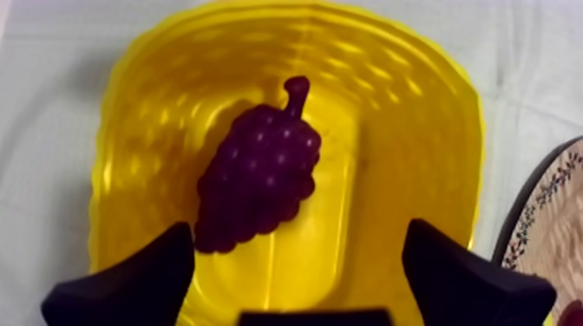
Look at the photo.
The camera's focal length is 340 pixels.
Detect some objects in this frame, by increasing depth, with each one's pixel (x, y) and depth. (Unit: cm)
- purple grape bunch: [258, 179]; 20.2 cm
- yellow plastic basket: [398, 121]; 22.0 cm
- round patterned plate: [541, 236]; 26.1 cm

